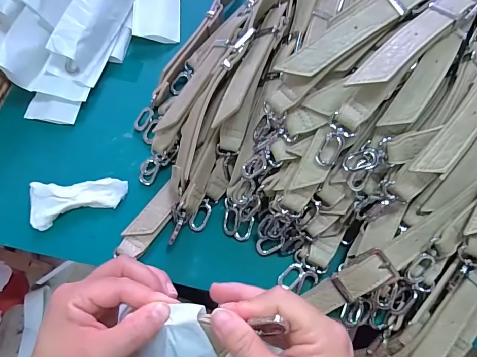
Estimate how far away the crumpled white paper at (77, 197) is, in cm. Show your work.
Endpoints: (29, 196), (128, 191)
True size ≈ 9.9 cm
Size in pixels = √((128 - 29)² + (196 - 191)²) = 99 px
Focal length ≈ 370 px
Distance from the camera = focal length · true size / size in pixels = 370 · 9.9 / 99 = 37.0 cm
